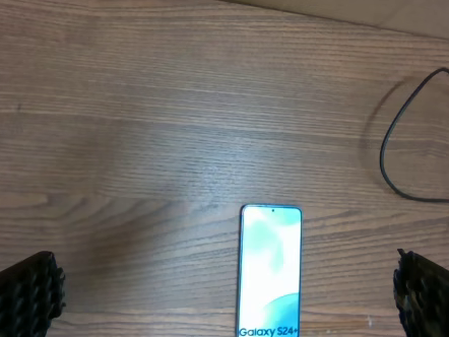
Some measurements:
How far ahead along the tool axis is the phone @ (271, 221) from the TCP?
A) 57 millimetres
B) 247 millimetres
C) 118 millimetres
B) 247 millimetres
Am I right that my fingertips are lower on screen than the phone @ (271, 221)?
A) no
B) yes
B) yes
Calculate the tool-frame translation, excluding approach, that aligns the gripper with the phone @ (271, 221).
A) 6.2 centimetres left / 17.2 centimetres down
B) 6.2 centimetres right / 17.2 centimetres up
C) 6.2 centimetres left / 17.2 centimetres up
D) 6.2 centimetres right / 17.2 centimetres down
D) 6.2 centimetres right / 17.2 centimetres down
